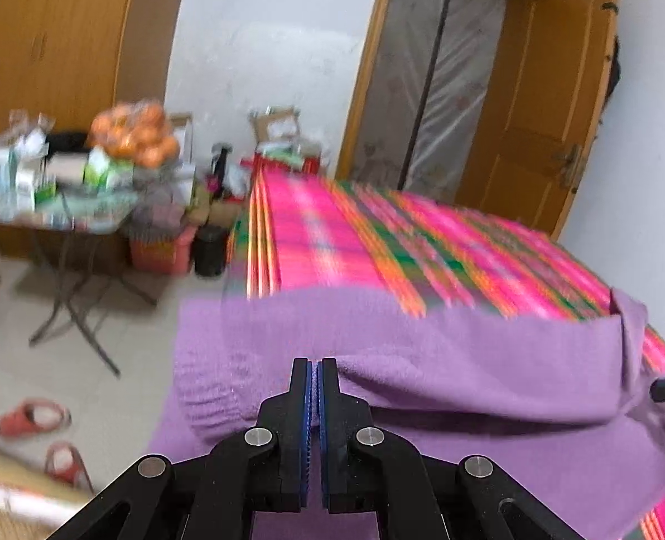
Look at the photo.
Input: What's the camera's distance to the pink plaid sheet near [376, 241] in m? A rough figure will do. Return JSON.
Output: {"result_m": 0.45}
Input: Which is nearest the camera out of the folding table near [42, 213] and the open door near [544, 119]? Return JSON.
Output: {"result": "folding table"}
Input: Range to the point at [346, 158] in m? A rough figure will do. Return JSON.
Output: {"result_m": 1.71}
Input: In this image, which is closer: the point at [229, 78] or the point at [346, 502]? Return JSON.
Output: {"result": "point at [346, 502]"}
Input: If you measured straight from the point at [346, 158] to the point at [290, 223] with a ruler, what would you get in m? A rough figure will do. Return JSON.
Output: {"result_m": 1.37}
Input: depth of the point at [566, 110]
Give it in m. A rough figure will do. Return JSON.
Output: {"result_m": 1.05}
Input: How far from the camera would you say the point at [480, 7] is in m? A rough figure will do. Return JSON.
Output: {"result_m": 1.52}
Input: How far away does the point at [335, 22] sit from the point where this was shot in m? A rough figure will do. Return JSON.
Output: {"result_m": 1.35}
